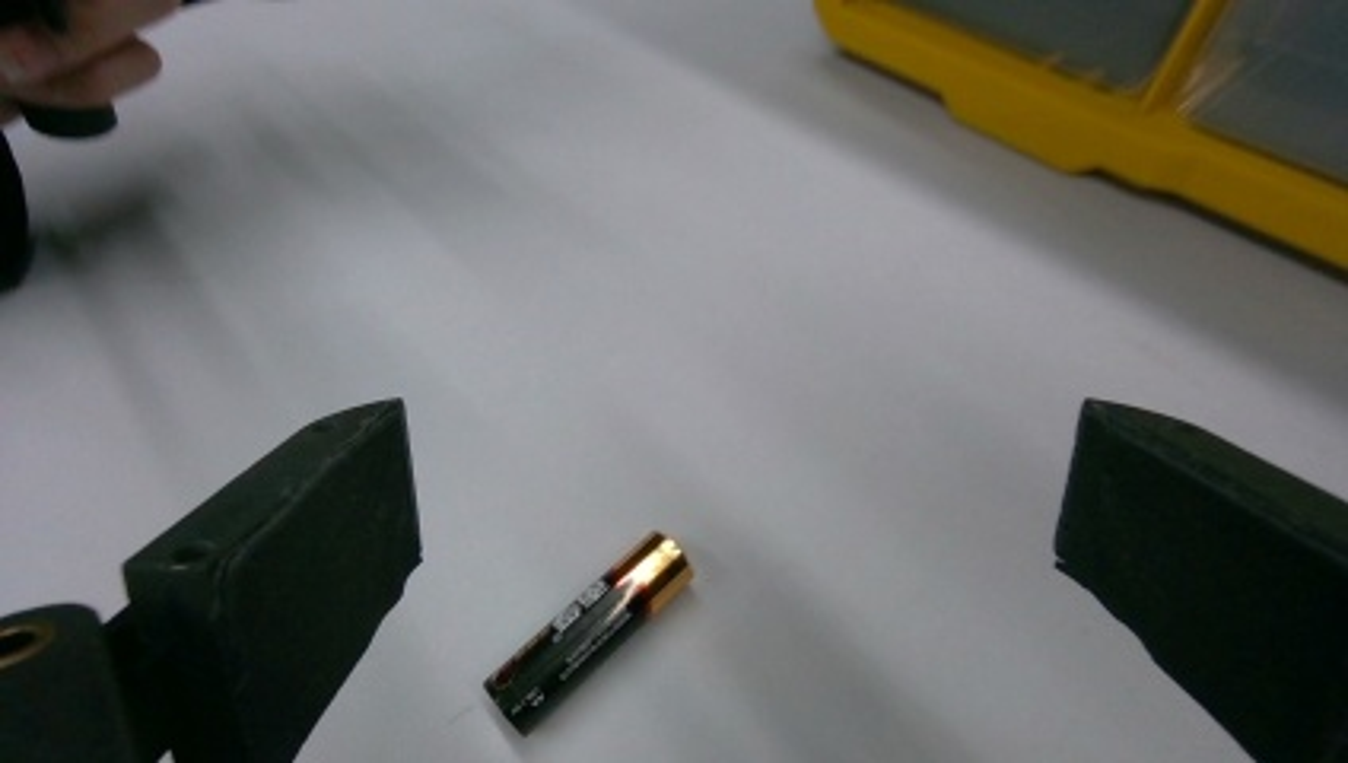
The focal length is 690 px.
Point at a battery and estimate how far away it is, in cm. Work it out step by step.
Position in the image: (589, 631)
Endpoints: (499, 711), (678, 549)
Apparent size = √((678 − 499)² + (711 − 549)²) = 241 px
Physical size ≈ 4.8 cm
Distance from the camera = focal length × physical size / apparent size = 690 × 4.8 / 241 = 13.7 cm
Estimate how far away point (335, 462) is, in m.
0.074
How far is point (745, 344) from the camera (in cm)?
20.3
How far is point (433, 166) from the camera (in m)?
0.267
